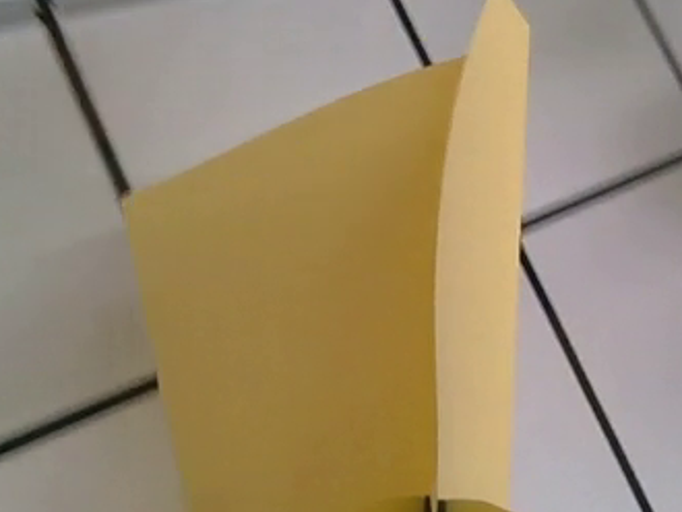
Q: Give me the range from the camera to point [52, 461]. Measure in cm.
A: 18.6 centimeters
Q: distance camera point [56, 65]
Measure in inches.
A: 8.3 inches
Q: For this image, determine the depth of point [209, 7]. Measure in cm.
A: 23.1 centimeters
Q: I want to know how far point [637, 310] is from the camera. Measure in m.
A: 0.251 meters
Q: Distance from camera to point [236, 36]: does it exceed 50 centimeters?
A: No
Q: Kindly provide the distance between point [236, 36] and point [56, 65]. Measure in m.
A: 0.048 meters
